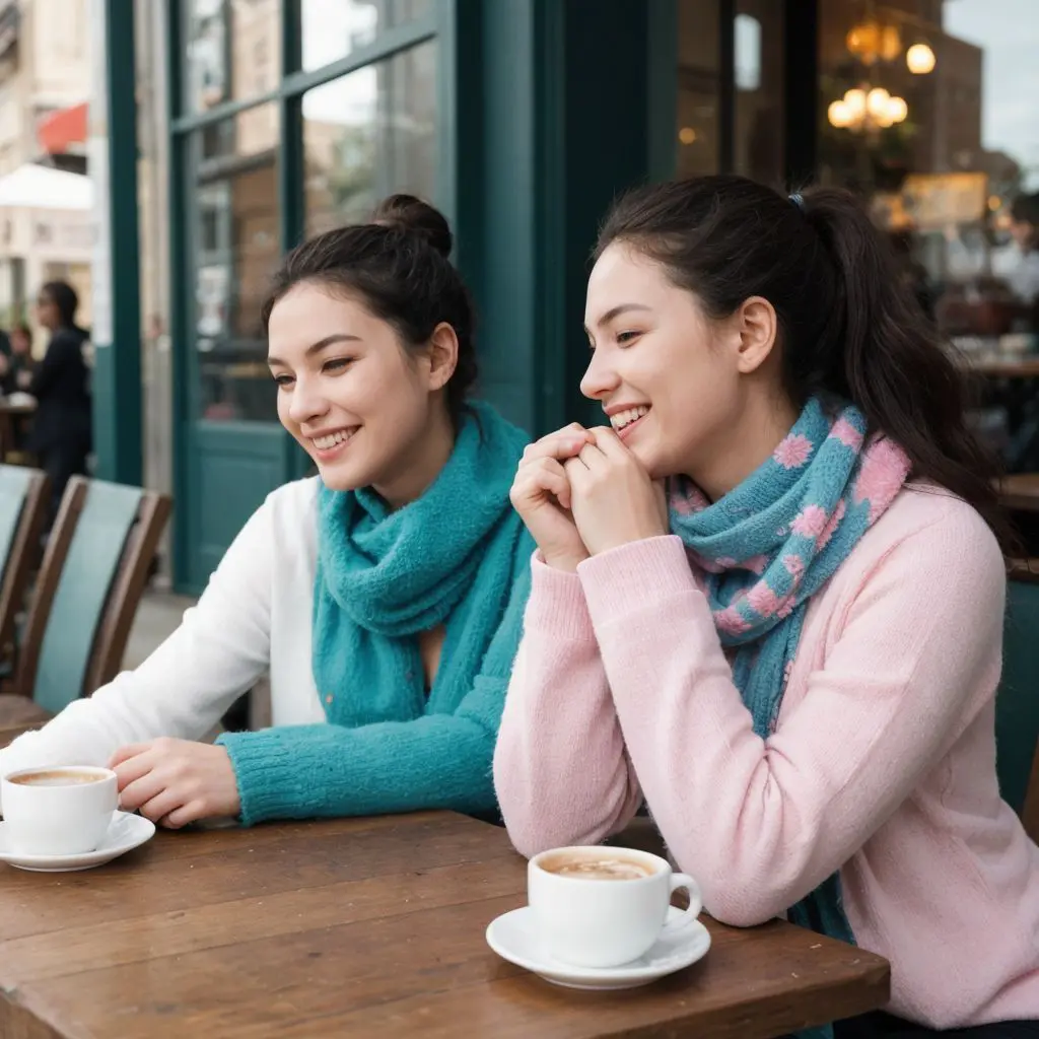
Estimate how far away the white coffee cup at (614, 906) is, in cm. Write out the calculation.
Endpoints: (528, 906), (701, 906)
Actual size ≈ 11.9 cm
Size in pixels = 701 − 528 = 173 px
Focal length ≈ 1490 px
Depth = focal length × actual size ÷ size in pixels = 1490 × 11.9 ÷ 173 = 102.5 cm
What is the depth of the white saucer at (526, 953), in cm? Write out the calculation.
Endpoints: (486, 942), (711, 942)
Actual size ≈ 15.9 cm
Size in pixels = 711 − 486 = 225 px
Depth = focal length × actual size ÷ size in pixels = 1490 × 15.9 ÷ 225 = 105.3 cm
